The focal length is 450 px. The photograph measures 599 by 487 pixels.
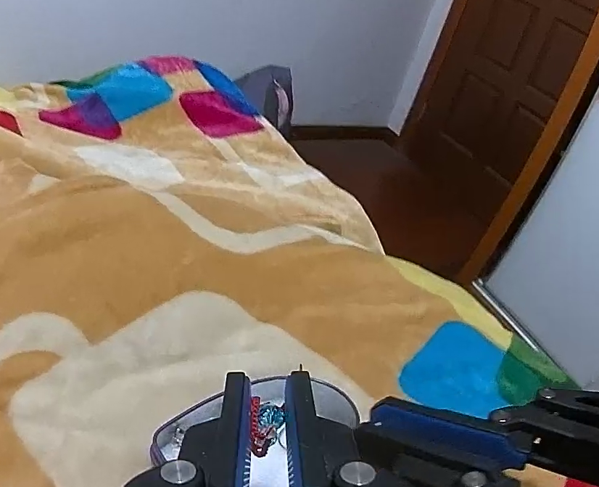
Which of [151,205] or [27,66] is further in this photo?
[27,66]

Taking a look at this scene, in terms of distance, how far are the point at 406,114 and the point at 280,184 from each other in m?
1.756

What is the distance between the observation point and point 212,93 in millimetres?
675

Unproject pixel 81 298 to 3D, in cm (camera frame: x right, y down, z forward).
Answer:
(-12.6, 3.1, 23.6)

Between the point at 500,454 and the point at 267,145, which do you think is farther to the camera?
the point at 267,145

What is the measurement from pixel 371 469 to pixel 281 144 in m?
0.630

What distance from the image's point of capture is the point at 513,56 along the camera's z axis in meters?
1.612

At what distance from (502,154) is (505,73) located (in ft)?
1.165

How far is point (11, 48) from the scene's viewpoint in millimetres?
1013

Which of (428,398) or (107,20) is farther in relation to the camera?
(107,20)

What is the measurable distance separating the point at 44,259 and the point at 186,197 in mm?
133

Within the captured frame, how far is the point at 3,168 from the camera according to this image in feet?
1.080

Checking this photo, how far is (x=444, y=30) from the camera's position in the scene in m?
1.857

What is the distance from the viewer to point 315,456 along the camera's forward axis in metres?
0.081

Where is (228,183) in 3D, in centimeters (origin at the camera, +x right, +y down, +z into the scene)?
(-9.1, -7.8, 56.5)

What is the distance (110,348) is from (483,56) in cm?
197.7

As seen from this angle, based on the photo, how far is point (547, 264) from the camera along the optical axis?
111.3 cm

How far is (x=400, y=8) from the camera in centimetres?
176.4

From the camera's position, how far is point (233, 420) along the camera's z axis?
93 millimetres

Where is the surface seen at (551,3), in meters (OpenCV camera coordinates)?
(1.032, -0.984, 1.410)

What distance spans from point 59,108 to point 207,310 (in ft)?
1.701

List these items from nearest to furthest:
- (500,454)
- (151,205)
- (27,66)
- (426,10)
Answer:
(500,454), (151,205), (27,66), (426,10)

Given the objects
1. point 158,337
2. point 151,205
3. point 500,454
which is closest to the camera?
point 500,454
